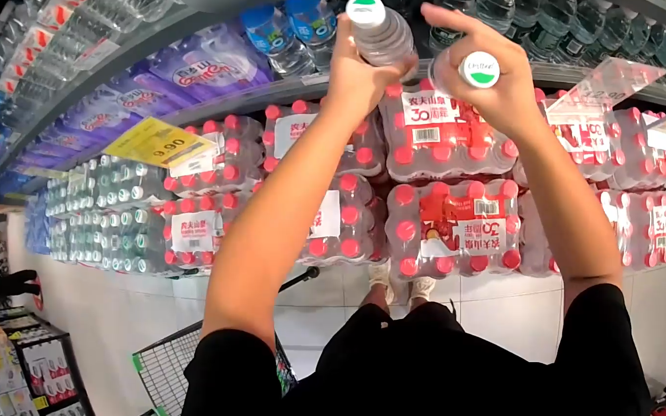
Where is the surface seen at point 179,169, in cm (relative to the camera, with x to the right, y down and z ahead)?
(-36.8, -9.5, 64.9)

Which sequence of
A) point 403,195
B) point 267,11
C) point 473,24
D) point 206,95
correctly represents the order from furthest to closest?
point 206,95 → point 403,195 → point 267,11 → point 473,24

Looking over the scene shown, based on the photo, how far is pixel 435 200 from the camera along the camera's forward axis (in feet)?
1.554

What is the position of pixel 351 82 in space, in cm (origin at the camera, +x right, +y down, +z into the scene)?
(1.9, -13.6, 30.4)

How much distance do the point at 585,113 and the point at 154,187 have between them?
98.9 cm

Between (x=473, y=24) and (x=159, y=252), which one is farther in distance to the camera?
(x=159, y=252)

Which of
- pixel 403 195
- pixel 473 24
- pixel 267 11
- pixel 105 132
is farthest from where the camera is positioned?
pixel 105 132

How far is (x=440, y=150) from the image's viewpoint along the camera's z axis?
0.457m

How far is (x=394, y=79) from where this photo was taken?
1.009ft

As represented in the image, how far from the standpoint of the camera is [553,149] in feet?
0.771

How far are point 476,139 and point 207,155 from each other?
53.4 centimetres

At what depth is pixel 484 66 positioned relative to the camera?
0.665 feet

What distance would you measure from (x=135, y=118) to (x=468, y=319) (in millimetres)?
1713

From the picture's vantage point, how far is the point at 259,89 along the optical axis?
56.5cm

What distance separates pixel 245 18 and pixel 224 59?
3.85 inches

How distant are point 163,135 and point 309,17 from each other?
0.328 metres

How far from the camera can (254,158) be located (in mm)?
668

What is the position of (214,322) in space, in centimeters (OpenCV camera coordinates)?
(-12.6, 11.9, 28.4)

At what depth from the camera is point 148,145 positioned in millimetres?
501

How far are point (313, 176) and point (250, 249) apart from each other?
104 millimetres

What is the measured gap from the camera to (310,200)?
341 mm

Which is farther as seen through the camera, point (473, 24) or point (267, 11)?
point (267, 11)
